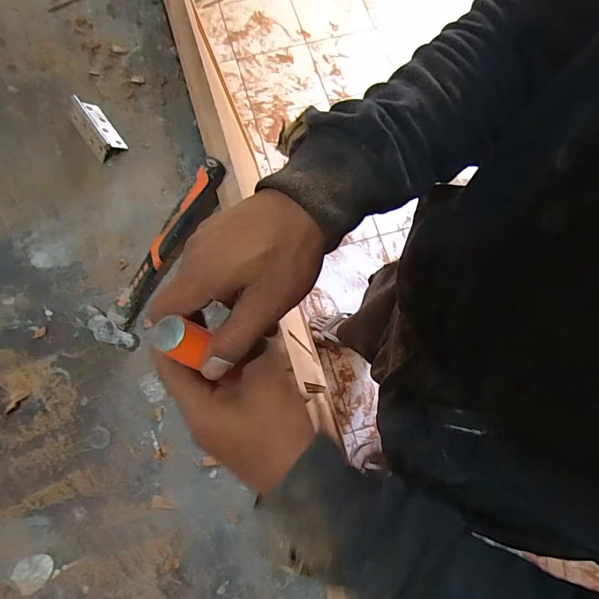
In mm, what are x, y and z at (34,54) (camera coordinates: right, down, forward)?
(-457, -422, 681)

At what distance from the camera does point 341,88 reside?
1.725 meters

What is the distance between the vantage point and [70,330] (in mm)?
546

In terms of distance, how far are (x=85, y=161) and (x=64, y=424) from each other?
39.6 cm

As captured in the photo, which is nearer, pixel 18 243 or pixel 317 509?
pixel 317 509

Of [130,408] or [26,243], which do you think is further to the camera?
[26,243]

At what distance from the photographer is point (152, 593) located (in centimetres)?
46.4

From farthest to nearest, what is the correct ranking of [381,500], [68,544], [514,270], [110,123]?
1. [110,123]
2. [68,544]
3. [514,270]
4. [381,500]

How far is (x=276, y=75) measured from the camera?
1.739 meters

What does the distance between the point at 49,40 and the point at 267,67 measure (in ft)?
4.105

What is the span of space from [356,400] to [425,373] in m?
0.988

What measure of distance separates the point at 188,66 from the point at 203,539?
67.4 centimetres

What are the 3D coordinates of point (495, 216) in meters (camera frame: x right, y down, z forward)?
(0.140, -0.059, 0.282)

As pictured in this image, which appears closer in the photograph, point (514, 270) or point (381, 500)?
point (381, 500)

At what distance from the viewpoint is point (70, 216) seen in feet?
1.953

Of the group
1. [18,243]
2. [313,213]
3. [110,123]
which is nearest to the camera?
[313,213]

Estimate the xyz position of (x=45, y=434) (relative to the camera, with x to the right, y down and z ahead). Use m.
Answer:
(-0.327, 0.174, 0.509)

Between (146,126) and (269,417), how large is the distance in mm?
577

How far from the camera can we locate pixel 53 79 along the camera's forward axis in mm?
671

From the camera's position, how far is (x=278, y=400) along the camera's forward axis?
248 millimetres

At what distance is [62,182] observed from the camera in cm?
61.7

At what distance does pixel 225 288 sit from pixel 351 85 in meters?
1.796

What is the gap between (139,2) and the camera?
745 mm
